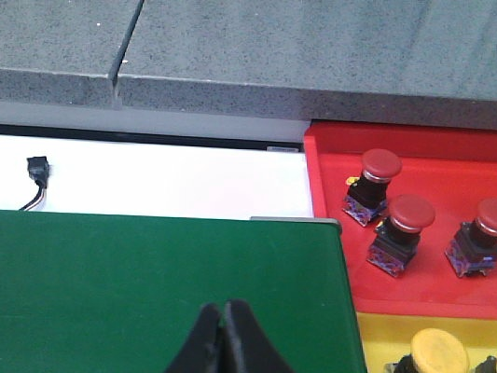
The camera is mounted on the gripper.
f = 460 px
Query: Suppose a sheet of paper hides the photo's left half. Would most of the yellow tray at (x=386, y=335) be hidden?
Result: no
Query: For a person standing where the camera is and facing the same way, which hand, right or left, is nearer to the yellow tray at (x=386, y=335)?
Result: right
